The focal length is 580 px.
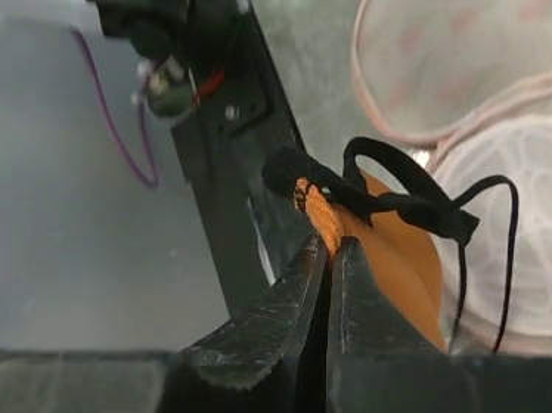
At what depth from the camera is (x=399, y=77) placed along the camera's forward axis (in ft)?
1.493

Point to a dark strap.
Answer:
[402, 210]

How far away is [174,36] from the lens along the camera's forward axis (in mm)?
491

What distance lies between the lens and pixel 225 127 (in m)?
0.554

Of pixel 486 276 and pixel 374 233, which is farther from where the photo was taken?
pixel 486 276

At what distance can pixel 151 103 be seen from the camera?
2.016 ft

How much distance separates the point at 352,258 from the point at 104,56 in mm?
626

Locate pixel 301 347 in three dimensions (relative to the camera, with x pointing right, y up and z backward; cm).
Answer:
(0.4, -1.9, -7.9)

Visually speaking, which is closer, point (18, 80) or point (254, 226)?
point (254, 226)

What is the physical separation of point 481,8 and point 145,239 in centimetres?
38.2

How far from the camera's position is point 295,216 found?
0.503 meters

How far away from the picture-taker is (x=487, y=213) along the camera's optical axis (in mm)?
400

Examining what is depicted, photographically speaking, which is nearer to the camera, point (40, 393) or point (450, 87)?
point (40, 393)

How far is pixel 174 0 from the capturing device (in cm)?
47.0

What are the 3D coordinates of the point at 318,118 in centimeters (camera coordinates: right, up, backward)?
(3.7, 7.7, -50.7)

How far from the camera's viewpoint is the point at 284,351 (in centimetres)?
7.7

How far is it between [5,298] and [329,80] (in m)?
0.462

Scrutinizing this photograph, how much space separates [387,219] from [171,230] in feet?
1.347
